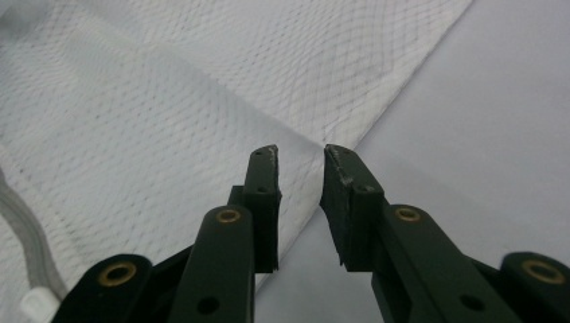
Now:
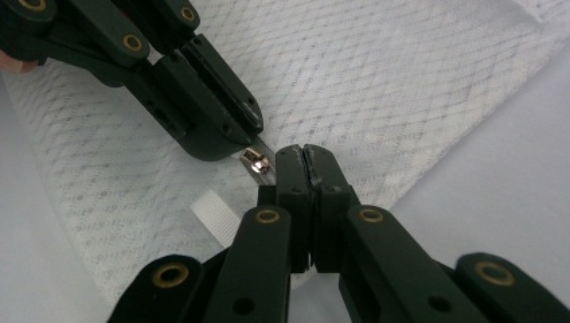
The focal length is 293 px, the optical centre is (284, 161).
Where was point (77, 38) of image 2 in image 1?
moved
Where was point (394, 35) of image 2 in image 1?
[213, 176]
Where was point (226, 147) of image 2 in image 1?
moved
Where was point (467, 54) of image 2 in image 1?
hidden
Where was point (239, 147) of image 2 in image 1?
moved
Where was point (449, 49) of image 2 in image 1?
hidden
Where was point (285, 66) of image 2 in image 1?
[118, 226]
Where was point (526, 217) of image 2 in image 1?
out of view
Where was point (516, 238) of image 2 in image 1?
out of view
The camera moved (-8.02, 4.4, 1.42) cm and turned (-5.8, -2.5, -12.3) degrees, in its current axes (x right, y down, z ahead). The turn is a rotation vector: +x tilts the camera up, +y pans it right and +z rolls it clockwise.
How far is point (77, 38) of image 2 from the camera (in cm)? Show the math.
Match in image 1: it moved, so can't triangulate
Estimated depth ≈ 8.0 cm
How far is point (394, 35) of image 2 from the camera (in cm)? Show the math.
Match in image 1: (213, 176)
Lens distortion: small
With the camera's turn undone = (213, 176) rotated by (5.8, 2.5, 12.3) degrees = (228, 133)
Shift in x = 228 − 394 = -166 px
Pixels from centre = 228 − 284 = -56 px
Depth = (focal length × move right − pixels from centre × move ahead) ÷ shift = (293 × (-8.02) − (-56) × 1.42) ÷ (-166) = (-2349.86 − (-79.52)) ÷ (-166) = -2270.34 ÷ (-166) = 13.7 cm
